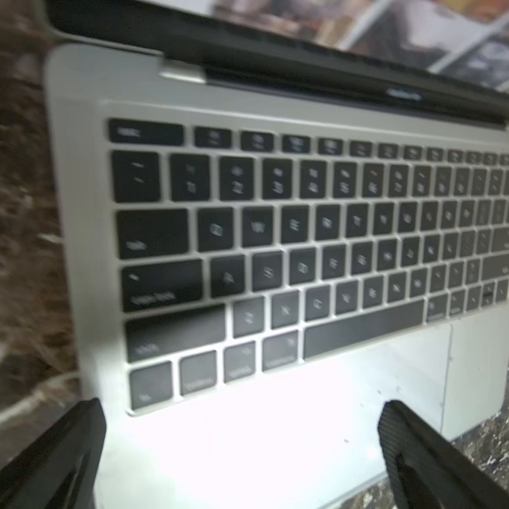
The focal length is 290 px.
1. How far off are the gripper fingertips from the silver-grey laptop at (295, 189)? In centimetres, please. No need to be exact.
Looks like 9 cm.
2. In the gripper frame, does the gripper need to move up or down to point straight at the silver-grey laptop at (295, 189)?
It's up.
